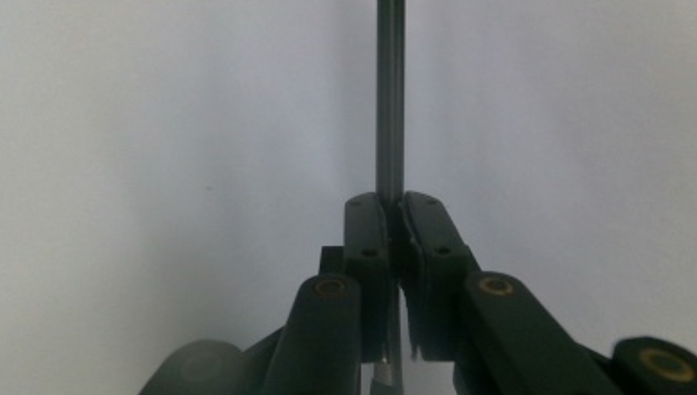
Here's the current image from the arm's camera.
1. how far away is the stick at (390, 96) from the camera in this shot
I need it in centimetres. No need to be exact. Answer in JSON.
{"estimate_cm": 9}
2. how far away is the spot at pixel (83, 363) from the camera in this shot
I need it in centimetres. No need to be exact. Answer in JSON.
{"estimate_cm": 15}
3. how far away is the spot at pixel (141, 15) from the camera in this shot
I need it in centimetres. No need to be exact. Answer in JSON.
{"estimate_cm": 15}
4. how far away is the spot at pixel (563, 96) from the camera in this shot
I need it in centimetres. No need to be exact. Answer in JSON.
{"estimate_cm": 14}
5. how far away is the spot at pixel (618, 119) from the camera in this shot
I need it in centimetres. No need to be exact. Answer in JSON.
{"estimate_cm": 14}
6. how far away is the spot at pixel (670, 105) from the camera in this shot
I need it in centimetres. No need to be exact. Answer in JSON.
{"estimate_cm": 14}
